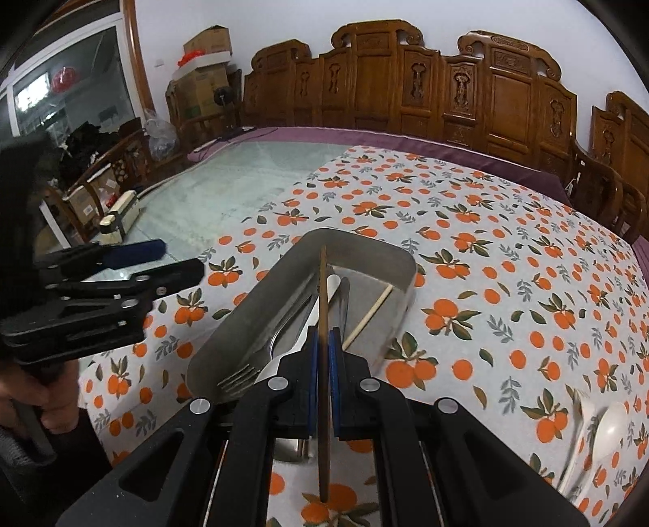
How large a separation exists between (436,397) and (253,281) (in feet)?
0.78

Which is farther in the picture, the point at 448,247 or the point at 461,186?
the point at 461,186

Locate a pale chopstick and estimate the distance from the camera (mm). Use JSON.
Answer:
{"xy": [367, 318], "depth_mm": 237}

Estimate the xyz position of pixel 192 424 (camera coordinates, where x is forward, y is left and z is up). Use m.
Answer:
(0.055, 0.038, -0.044)

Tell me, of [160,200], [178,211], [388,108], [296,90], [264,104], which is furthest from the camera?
[264,104]

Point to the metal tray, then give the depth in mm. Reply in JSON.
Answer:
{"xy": [260, 296], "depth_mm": 225}

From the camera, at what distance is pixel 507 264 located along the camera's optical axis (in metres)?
0.27

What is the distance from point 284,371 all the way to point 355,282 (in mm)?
193

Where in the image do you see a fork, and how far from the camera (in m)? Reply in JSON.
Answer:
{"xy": [239, 377], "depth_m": 0.205}

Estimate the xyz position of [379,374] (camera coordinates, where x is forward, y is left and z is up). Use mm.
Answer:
(201, -49, -87)

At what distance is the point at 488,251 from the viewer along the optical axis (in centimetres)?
28.6

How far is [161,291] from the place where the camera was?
4.82 inches

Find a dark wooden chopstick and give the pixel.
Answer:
(323, 292)

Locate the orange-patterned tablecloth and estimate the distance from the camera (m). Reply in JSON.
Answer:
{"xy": [487, 251], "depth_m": 0.287}

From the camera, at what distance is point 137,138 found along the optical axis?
841 mm

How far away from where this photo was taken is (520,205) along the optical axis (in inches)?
14.24

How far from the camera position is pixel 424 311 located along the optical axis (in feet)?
0.79

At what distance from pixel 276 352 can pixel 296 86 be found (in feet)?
5.31

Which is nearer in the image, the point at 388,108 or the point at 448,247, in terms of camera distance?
the point at 448,247

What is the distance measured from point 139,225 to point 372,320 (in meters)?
0.58

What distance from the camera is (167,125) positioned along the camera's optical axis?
133.1cm

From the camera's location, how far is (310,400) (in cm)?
7.3
